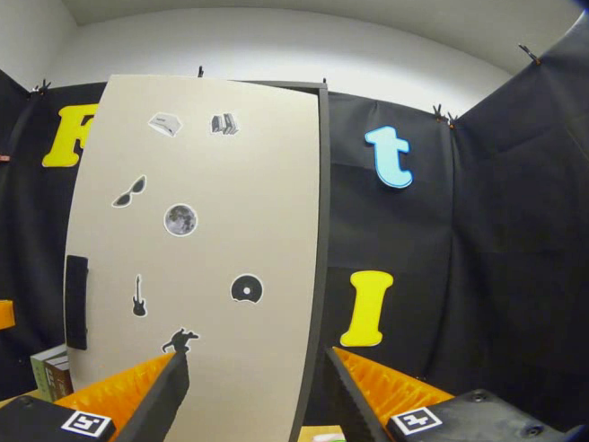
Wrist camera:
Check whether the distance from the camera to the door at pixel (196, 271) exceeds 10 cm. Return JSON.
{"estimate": true}
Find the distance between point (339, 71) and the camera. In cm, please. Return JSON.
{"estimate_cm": 114.3}
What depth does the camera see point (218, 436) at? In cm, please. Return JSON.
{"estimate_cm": 28.4}
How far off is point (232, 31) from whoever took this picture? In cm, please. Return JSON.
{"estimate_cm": 117.8}
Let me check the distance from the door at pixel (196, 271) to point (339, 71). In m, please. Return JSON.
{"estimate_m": 1.219}
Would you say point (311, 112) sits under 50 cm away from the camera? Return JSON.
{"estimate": true}
